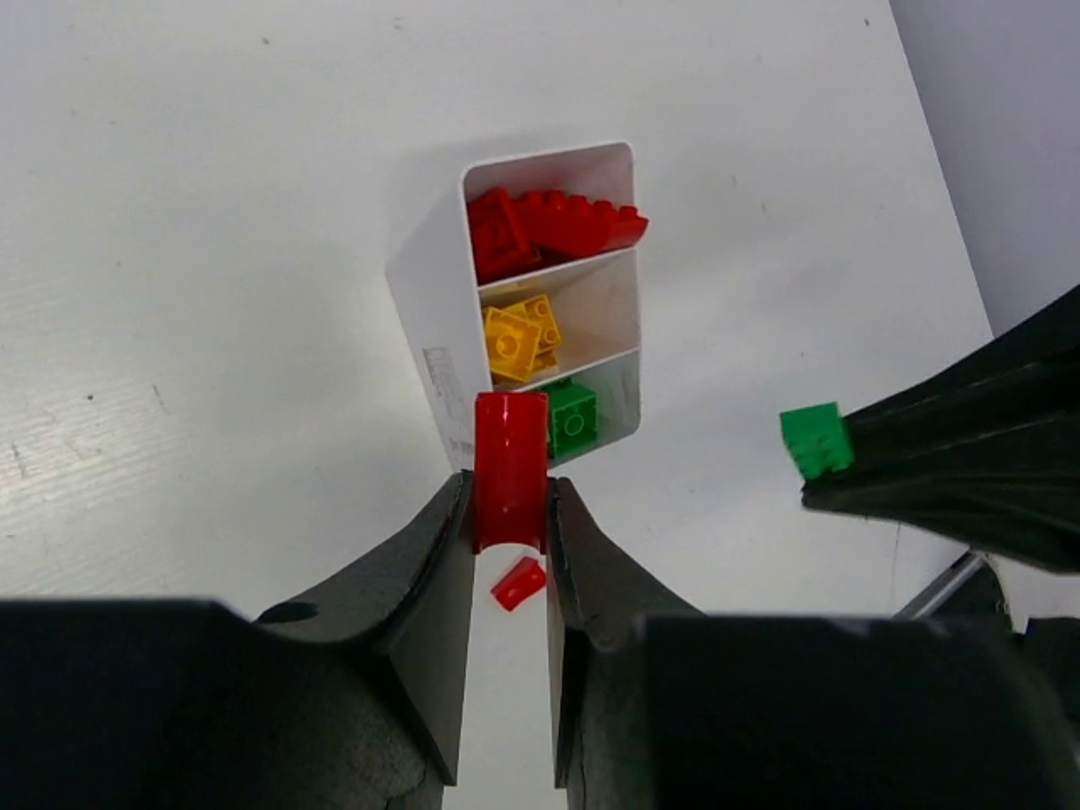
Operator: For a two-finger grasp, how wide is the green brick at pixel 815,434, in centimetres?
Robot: 1.6 cm.
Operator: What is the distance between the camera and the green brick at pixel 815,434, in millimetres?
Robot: 186 mm.
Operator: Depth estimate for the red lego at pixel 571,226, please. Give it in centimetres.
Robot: 32.0 cm.
